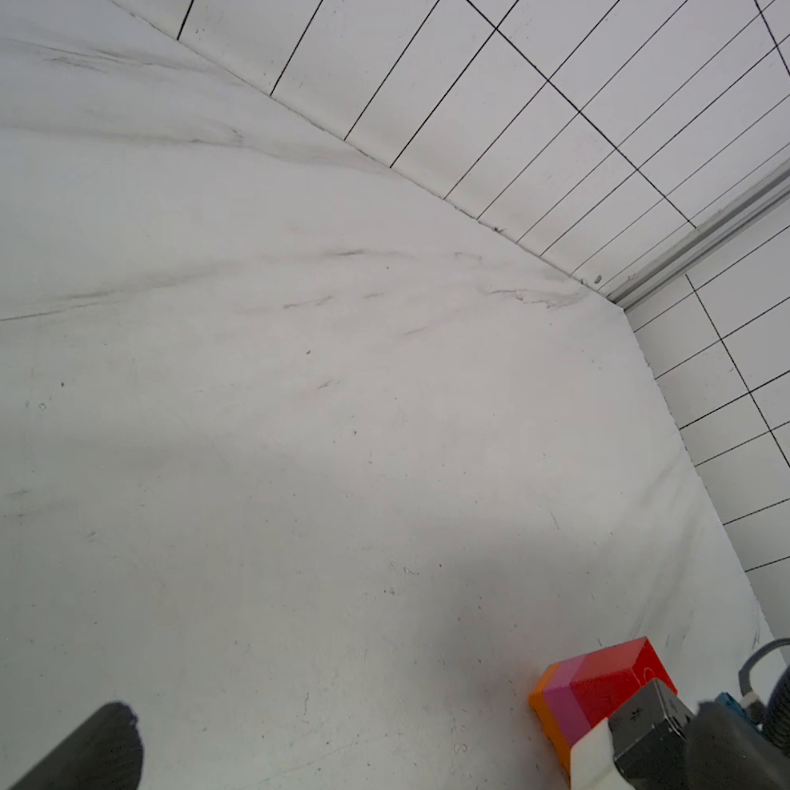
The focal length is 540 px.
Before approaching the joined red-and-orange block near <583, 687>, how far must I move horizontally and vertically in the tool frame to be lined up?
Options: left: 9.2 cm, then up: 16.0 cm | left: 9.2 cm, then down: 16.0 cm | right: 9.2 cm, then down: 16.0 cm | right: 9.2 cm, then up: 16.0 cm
right: 9.2 cm, then down: 16.0 cm
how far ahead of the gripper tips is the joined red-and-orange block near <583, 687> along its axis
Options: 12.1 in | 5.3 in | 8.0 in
5.3 in
